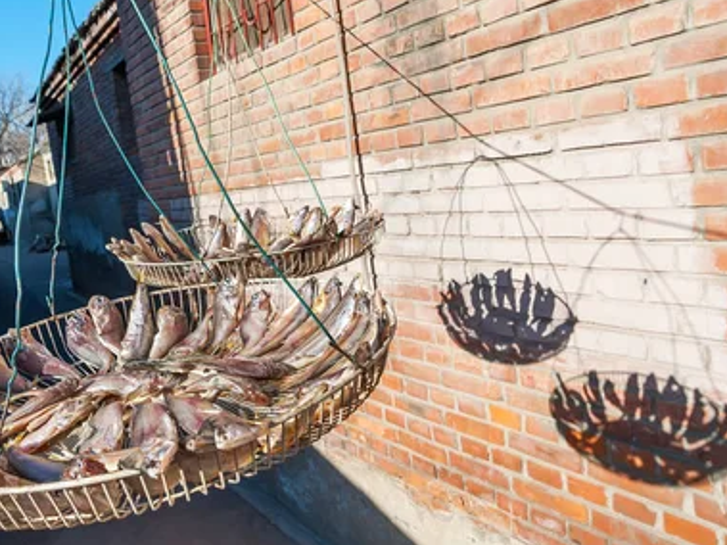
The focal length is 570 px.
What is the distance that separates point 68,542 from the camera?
4022mm

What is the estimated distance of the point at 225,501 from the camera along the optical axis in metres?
4.55

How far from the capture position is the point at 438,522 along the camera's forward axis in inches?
122

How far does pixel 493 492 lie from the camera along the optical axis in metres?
2.76

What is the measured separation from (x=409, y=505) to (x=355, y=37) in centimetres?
249

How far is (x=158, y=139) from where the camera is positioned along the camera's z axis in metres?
4.71

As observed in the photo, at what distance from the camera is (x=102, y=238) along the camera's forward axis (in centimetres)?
812

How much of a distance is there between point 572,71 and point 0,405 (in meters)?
2.10

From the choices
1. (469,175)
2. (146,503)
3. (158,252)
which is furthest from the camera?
(469,175)

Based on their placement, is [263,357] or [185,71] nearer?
[263,357]

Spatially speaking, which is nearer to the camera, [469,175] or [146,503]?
[146,503]

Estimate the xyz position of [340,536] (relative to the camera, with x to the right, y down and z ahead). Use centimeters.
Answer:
(-17, 174, 385)

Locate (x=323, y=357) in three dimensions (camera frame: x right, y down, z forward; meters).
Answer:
(-0.13, 0.25, 1.71)

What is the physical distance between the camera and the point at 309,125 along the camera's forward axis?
318cm

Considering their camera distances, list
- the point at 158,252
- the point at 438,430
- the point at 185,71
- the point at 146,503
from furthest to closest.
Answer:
the point at 185,71
the point at 438,430
the point at 158,252
the point at 146,503

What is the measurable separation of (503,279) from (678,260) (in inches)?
26.5

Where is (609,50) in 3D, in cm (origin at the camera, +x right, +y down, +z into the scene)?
(78, -72, 198)

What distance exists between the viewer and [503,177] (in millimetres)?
2379

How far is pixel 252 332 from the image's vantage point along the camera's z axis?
6.51ft

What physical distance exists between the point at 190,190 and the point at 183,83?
0.81 metres

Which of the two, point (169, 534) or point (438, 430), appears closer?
point (438, 430)

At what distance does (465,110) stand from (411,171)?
1.35 feet

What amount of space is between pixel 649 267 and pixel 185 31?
344 centimetres
